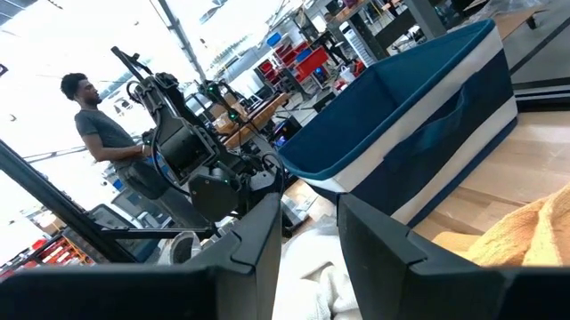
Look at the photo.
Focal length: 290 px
the cloth at column 527, row 239 lateral position vs fingertips (inches)	right: 6.7
remaining end effector advance to the cloth at column 527, row 239 (inches)	3.3
wrist frame vert delta from the gripper axis to the cloth at column 527, row 239 (inches)	down: 3.0
